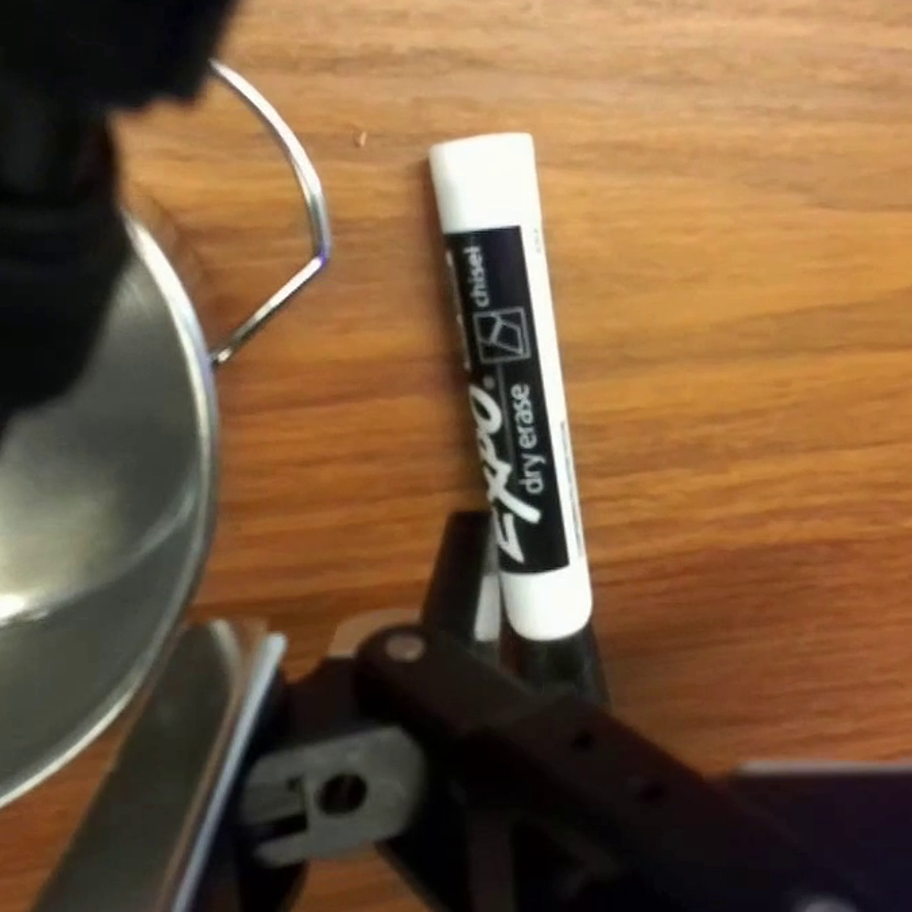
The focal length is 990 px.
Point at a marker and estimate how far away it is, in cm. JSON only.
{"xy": [479, 165], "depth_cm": 16.5}
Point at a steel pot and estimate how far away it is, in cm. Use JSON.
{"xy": [46, 616], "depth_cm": 17.2}
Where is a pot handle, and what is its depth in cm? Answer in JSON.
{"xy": [268, 118], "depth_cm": 17.1}
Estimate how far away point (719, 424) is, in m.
0.203
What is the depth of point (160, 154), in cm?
16.8
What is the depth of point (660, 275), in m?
0.194
